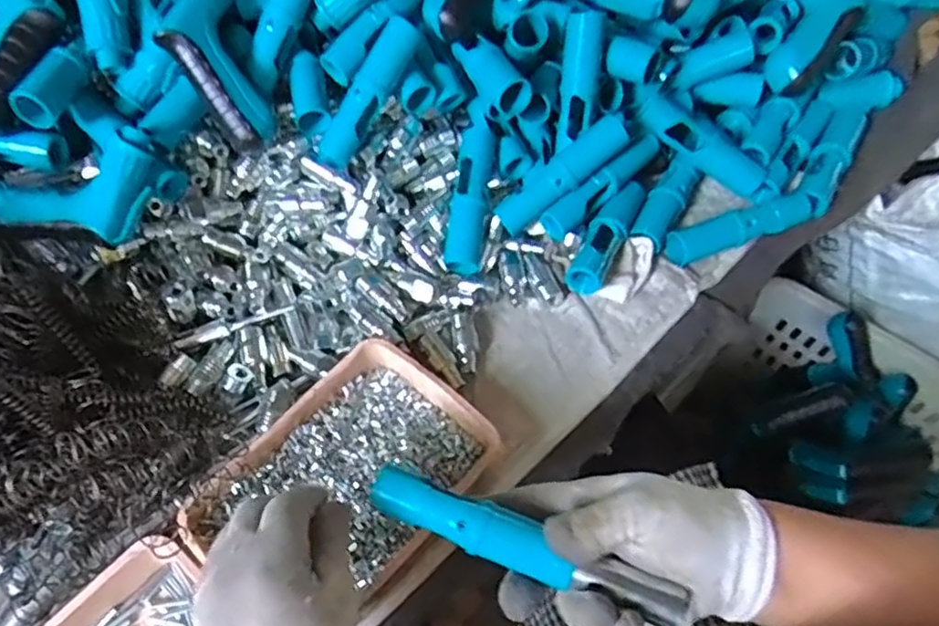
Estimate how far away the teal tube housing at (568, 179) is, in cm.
53.4
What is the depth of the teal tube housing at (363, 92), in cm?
52.3
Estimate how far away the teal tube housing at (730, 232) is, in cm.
54.9
